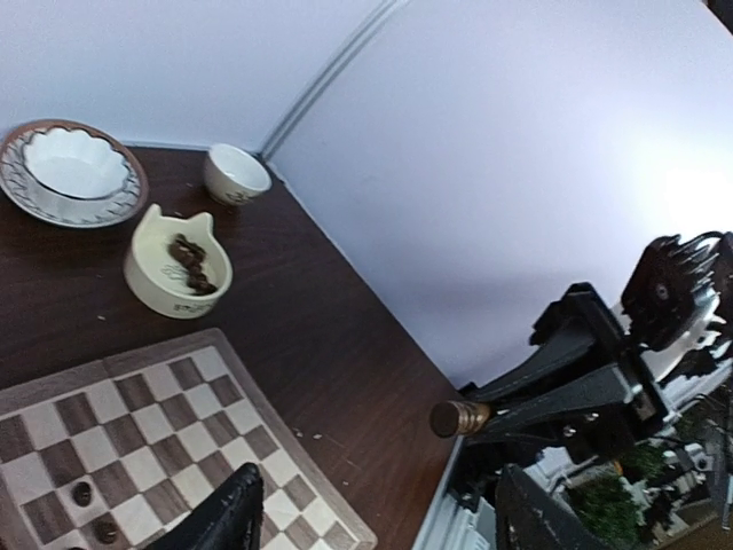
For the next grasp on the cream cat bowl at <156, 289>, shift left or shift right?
left
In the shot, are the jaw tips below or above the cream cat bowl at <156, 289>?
below
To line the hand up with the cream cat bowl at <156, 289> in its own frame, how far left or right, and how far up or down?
left: 23.2 centimeters / down: 6.3 centimeters
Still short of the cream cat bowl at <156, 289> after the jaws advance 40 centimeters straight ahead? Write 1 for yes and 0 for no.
0
